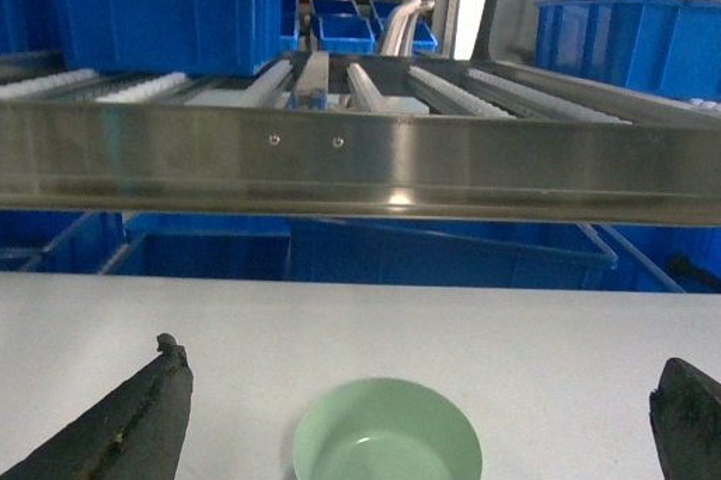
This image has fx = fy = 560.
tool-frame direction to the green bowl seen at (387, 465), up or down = down
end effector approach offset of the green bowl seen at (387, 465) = 18.8cm
